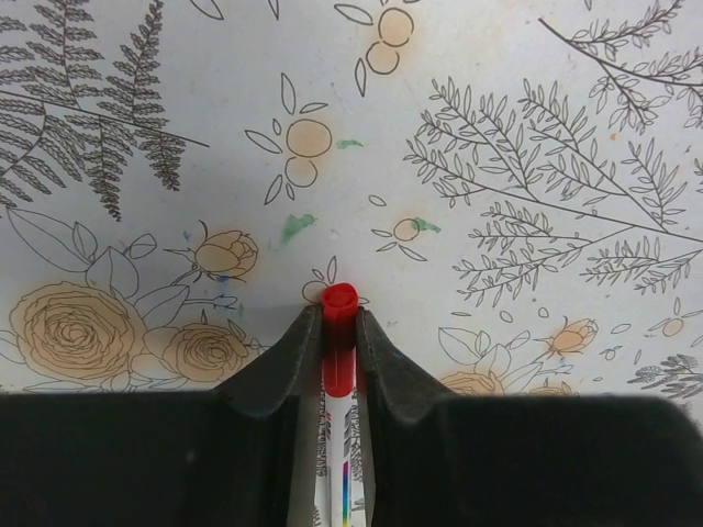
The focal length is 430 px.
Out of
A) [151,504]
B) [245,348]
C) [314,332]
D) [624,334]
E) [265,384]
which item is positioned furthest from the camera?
[624,334]

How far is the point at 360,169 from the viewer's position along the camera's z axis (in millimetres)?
128

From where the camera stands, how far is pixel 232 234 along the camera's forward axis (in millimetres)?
132

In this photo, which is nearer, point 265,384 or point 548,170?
point 265,384

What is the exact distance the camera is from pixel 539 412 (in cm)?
3.2

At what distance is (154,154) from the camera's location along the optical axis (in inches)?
4.64

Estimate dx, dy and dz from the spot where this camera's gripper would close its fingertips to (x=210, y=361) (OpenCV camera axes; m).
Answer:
(-0.046, 0.016, 0.004)

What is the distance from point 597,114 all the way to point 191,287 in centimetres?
13.8

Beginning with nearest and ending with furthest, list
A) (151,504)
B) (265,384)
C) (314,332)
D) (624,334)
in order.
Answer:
1. (151,504)
2. (265,384)
3. (314,332)
4. (624,334)

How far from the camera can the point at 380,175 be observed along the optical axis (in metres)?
0.13

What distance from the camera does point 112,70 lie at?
10.7 centimetres

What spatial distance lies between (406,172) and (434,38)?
37mm

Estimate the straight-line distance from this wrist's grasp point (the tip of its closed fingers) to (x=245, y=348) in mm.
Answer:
35

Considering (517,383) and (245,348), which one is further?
(517,383)

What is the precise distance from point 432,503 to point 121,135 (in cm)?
11.5

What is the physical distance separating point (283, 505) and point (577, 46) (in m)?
0.14

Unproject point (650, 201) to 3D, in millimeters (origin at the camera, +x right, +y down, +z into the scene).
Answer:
(108, -23, 149)

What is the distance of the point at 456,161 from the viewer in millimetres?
132

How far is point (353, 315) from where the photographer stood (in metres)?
0.14

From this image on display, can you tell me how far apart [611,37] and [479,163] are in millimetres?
49

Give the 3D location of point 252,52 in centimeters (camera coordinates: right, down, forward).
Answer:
(-2.3, -5.5, 11.0)

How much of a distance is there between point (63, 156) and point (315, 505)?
0.569ft

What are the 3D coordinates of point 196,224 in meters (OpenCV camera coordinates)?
(-0.044, -0.013, 0.129)

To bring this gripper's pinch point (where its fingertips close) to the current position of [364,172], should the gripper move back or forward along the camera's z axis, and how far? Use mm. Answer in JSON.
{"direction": "back", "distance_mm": 20}

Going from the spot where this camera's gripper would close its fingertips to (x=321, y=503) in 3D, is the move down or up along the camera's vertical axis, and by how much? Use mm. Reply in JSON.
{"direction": "down", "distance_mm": 91}

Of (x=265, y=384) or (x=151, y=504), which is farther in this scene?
(x=265, y=384)

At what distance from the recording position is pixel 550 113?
12.9 cm
